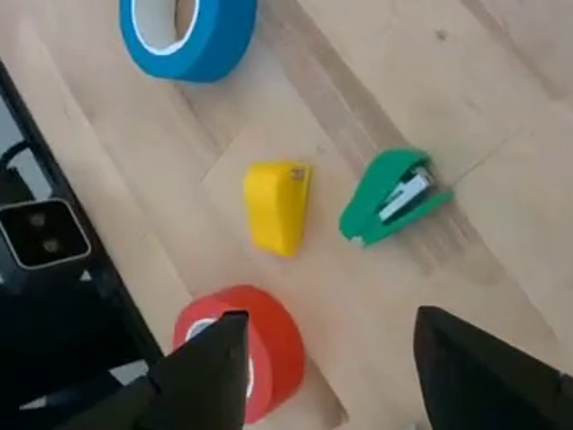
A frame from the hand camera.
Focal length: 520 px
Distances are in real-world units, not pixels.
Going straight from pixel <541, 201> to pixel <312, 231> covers 0.091 m.
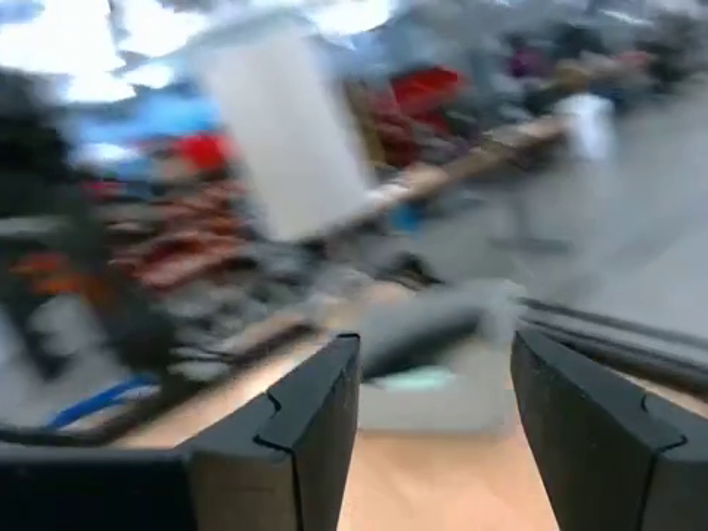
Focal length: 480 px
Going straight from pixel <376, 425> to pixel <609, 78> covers 5.202 m.
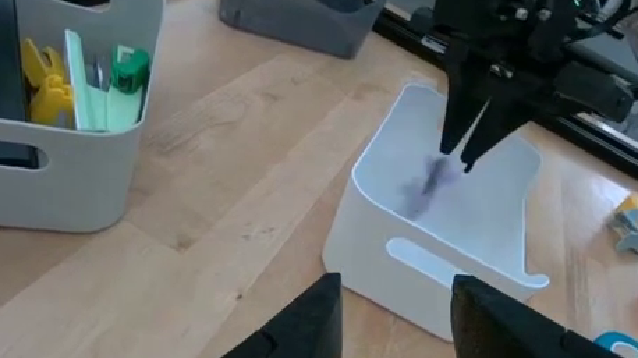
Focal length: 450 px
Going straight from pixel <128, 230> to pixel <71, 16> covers 0.186 m.
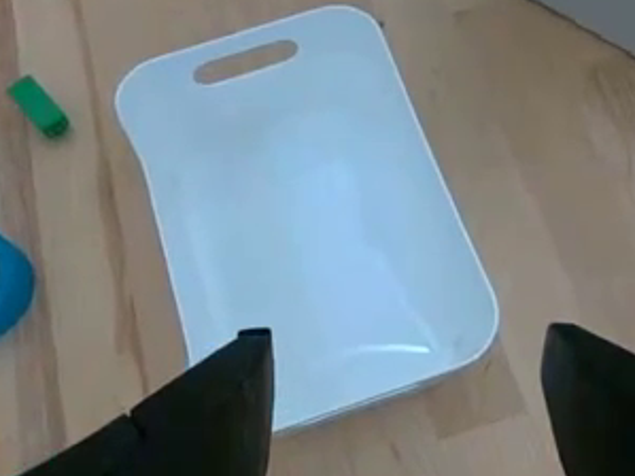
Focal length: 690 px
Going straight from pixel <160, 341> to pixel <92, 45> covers 0.211 m.
